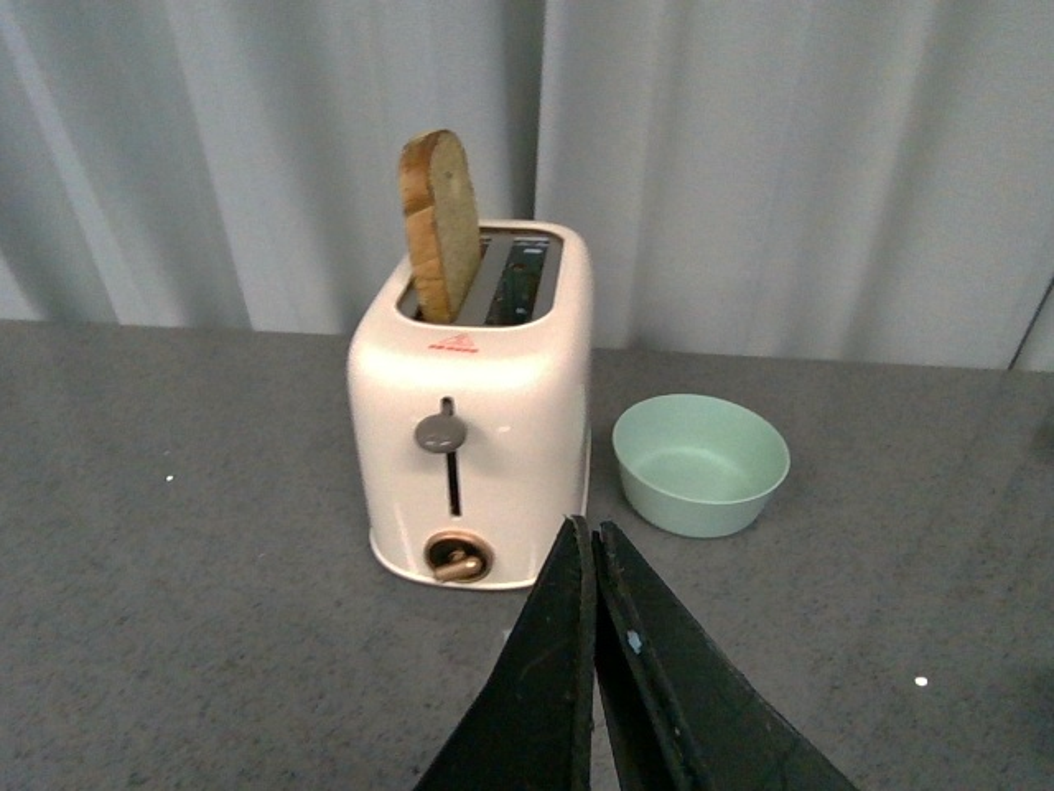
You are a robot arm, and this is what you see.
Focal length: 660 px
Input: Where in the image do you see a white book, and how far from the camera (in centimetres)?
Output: This photo doesn't show any white book.
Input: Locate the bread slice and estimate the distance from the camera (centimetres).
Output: x=440, y=224, 35.4 cm
